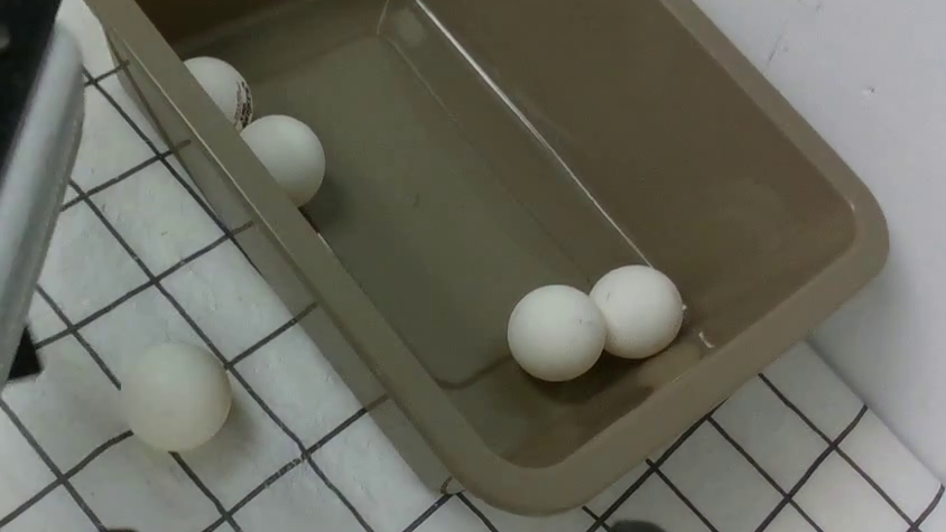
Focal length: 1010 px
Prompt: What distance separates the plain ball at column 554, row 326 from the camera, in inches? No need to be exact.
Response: Roughly 16 inches.

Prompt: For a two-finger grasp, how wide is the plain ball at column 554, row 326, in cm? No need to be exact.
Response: Roughly 4 centimeters.

